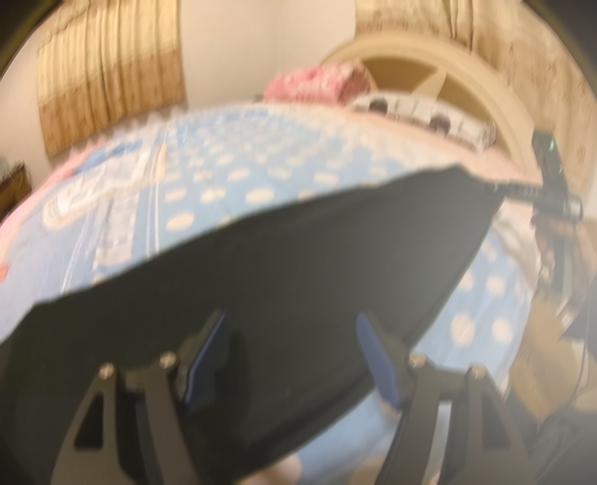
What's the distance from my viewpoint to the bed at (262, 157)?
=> 33.2 centimeters
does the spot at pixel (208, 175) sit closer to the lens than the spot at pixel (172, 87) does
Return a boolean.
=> True
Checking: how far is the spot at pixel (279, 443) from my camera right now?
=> 8.6 centimeters
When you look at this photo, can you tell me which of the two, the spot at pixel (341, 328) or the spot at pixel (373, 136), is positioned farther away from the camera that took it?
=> The spot at pixel (373, 136)
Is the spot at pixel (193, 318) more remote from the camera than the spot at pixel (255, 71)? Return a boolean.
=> False
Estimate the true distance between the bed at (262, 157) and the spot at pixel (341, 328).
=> 29.4 centimeters
